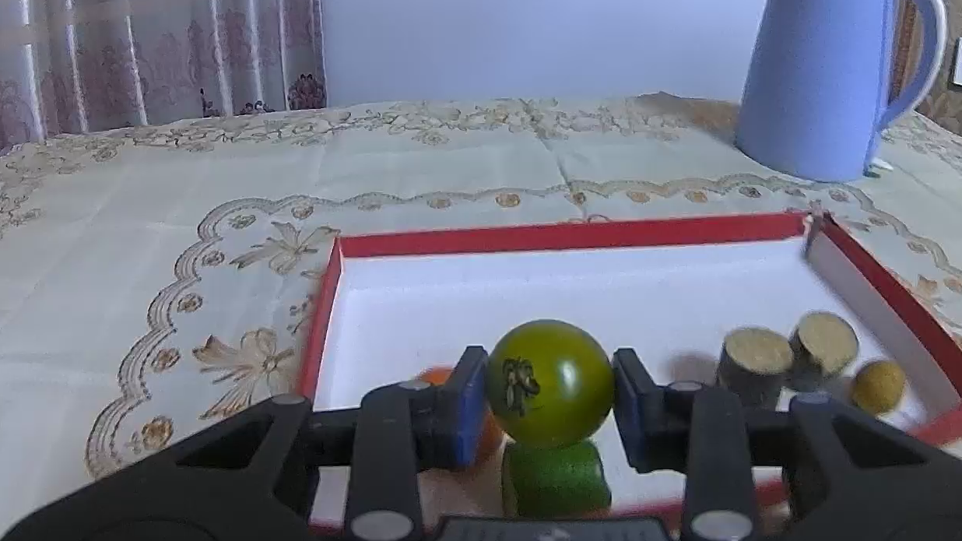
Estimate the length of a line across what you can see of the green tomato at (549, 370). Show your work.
Actual span ≈ 3.1 cm
Endpoints: (549, 320), (549, 447)
Apparent span = 447 - 320 = 127 px
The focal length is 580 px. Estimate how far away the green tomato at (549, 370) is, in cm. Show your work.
Distance from the camera = focal length * actual span / apparent span = 580 * 3.1 / 127 = 14.2 cm
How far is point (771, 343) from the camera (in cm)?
25.5
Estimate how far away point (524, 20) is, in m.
1.163
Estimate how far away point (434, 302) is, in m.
0.321
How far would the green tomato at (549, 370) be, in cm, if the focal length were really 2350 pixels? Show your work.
Distance from the camera = focal length * actual span / apparent span = 2350 * 3.1 / 127 = 57.4 cm
